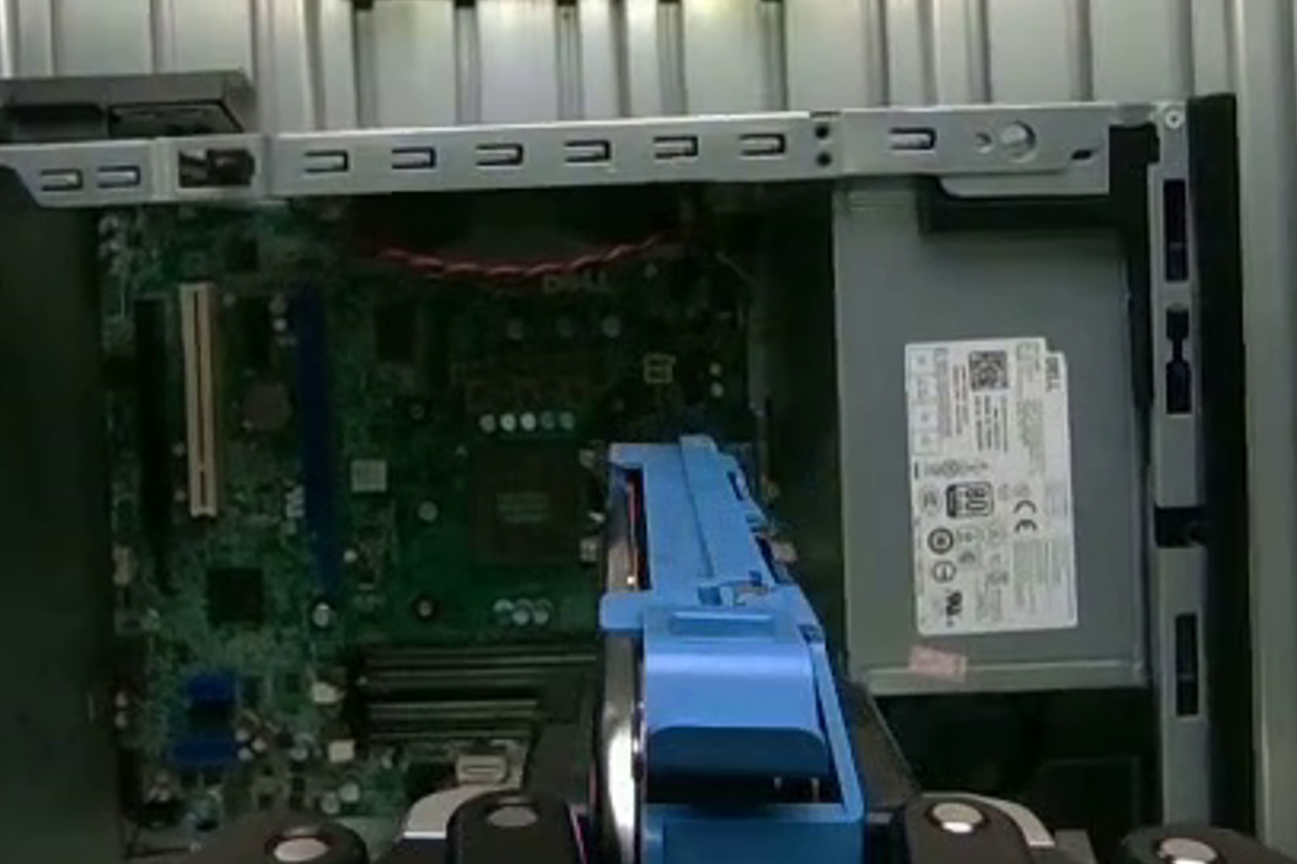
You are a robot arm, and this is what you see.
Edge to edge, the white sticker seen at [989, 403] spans 1.6 inches.
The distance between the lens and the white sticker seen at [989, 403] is 13.1 inches.
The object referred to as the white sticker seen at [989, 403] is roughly 3.0 inches long.
